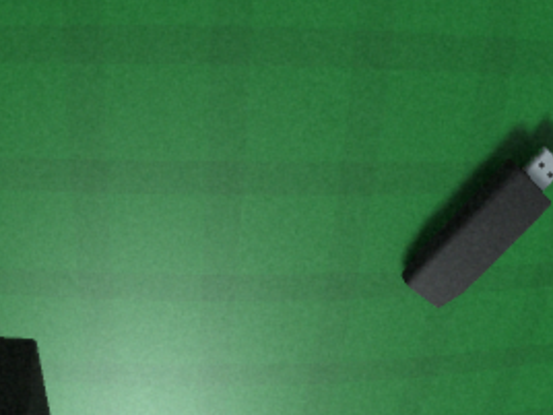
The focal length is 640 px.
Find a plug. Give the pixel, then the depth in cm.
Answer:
(483, 228), 12.9 cm

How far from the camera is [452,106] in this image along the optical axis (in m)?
0.120

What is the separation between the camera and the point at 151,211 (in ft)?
0.404

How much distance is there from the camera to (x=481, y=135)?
0.125 metres

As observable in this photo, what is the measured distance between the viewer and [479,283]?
144 mm

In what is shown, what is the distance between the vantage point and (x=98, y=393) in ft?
0.480

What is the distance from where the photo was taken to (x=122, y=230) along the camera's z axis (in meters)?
0.124
